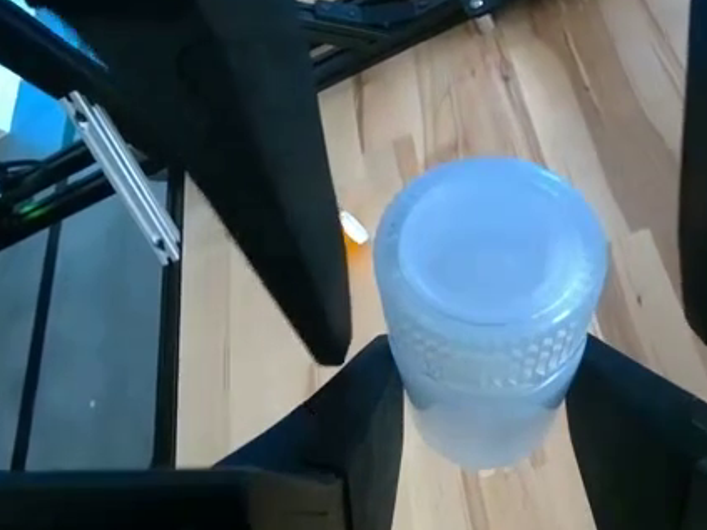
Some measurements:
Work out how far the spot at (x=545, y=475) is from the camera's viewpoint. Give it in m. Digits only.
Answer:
0.276
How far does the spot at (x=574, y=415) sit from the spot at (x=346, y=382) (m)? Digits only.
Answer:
0.040
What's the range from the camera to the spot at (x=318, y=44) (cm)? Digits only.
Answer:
46.8
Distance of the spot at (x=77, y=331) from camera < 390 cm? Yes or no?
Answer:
yes
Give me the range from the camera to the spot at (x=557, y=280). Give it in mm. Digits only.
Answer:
68
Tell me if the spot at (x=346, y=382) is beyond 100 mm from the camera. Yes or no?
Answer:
no
